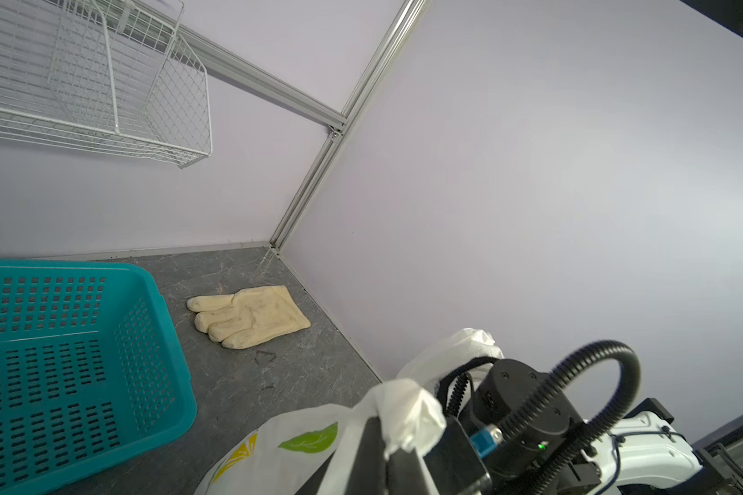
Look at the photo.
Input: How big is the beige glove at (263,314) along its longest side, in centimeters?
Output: End to end, the beige glove at (263,314) spans about 23.8 cm.
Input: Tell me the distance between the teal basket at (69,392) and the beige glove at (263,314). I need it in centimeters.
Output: A string stretched from the teal basket at (69,392) to the beige glove at (263,314) would measure 32.3 cm.
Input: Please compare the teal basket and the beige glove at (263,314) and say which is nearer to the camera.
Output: The nearer to the camera, of the teal basket and the beige glove at (263,314), is the teal basket.
